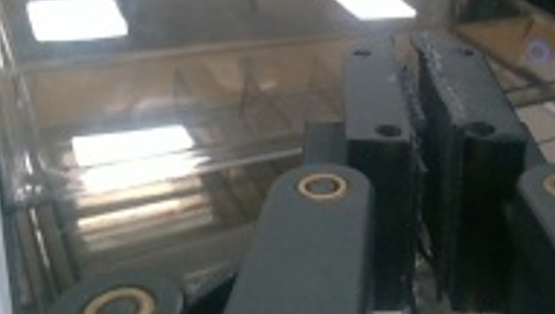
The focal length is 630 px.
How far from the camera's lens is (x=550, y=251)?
2.53 inches

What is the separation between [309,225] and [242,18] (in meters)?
0.177

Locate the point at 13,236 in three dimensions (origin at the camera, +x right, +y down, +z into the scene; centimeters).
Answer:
(-5.0, 1.5, 13.0)

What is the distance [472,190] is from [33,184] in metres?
0.098

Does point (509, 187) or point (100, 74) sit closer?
point (509, 187)

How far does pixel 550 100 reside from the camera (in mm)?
214

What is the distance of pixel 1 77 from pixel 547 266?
156 mm

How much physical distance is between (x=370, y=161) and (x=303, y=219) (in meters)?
0.016

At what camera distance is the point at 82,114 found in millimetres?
169

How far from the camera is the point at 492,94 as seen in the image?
0.284 feet

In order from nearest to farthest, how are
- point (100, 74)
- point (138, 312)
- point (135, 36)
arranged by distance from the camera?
point (138, 312) < point (100, 74) < point (135, 36)

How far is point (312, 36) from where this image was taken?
23.2 centimetres

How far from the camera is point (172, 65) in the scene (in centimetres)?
19.9

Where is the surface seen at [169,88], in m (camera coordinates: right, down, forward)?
(-0.031, -0.020, 0.187)

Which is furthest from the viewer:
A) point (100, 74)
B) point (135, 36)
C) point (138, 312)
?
point (135, 36)

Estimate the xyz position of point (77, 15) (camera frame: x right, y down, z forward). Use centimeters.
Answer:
(-6.7, -4.8, 21.6)

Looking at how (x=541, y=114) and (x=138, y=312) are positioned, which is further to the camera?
(x=541, y=114)

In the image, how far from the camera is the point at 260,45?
0.722ft

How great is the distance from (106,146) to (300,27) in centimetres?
10.4

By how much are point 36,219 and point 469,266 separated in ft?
0.283

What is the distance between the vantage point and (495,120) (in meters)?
0.081

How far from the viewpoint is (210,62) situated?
20.4 cm

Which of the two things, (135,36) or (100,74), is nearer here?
(100,74)
